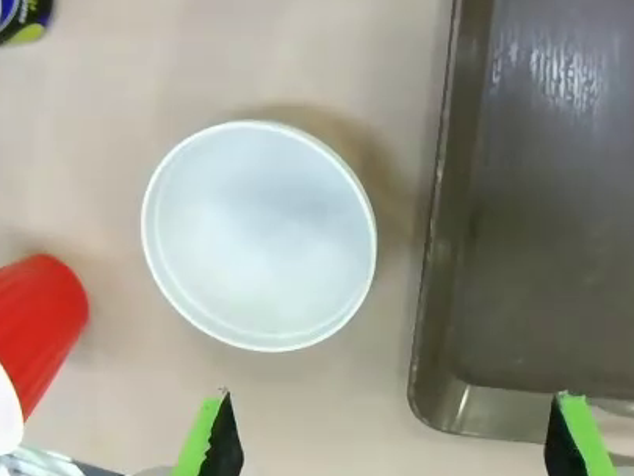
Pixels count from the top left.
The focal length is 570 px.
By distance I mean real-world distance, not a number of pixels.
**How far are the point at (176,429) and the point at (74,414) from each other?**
They're about 3.6 in apart.

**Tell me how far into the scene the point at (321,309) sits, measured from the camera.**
Depth: 11.8 in.

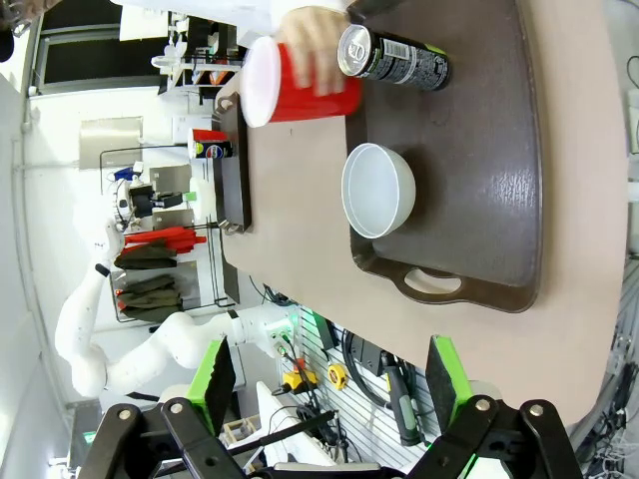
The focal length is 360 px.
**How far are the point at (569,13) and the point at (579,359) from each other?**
They're about 12.5 in apart.

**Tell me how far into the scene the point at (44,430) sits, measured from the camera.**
Depth: 117.9 in.

